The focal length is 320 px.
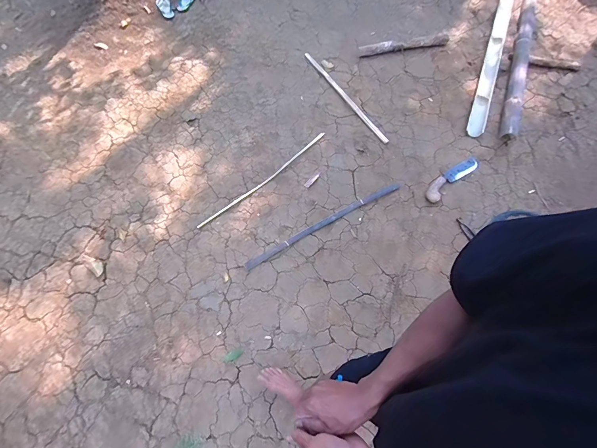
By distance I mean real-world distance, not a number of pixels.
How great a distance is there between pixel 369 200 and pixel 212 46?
5.182 ft

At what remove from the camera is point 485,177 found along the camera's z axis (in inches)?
65.31

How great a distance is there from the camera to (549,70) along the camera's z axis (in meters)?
1.918

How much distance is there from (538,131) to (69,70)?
300.5 cm

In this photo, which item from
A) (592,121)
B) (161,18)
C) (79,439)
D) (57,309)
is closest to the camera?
(79,439)

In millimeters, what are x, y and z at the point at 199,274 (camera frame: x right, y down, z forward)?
(-474, 241, 1527)

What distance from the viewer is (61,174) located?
1845 mm

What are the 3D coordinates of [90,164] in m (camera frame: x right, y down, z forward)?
(-1.222, -0.351, 1.870)

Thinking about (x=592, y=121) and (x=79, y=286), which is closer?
(x=79, y=286)

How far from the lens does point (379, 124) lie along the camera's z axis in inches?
73.27

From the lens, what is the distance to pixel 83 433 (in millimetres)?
1236

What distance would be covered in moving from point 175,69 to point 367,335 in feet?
6.767

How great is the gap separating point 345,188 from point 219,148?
761 mm

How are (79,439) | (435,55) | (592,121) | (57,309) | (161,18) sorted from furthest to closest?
(161,18) > (435,55) > (592,121) > (57,309) > (79,439)

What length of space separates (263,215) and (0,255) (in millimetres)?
1380

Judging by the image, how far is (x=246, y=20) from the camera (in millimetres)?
2356

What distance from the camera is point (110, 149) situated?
1.907 m

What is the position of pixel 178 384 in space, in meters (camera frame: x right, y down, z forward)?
(-0.490, 0.657, 1.301)

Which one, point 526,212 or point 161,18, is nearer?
point 526,212

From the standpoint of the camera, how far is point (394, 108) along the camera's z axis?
6.233 feet

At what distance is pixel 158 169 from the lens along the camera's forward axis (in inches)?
71.51

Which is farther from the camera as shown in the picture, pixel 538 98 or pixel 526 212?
pixel 538 98

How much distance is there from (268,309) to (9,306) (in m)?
1.249
